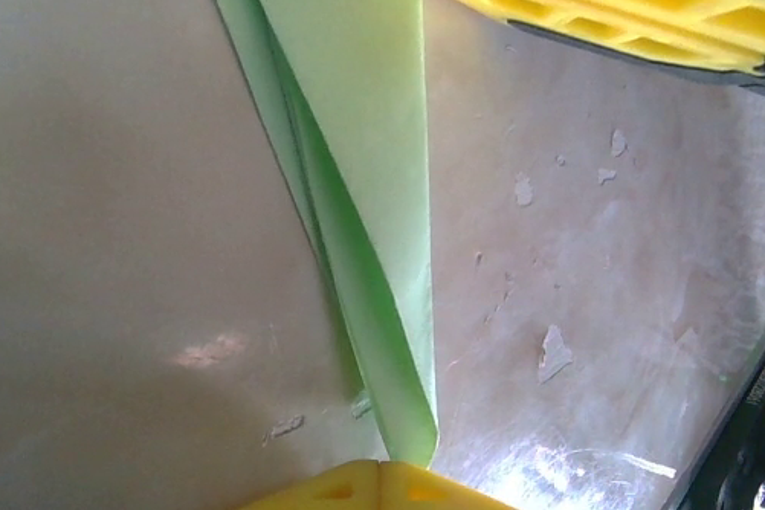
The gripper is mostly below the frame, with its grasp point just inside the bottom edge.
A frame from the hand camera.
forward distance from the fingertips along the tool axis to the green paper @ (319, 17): 0.014 metres
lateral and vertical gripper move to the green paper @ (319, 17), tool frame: left by 0.008 metres, up by 0.068 metres
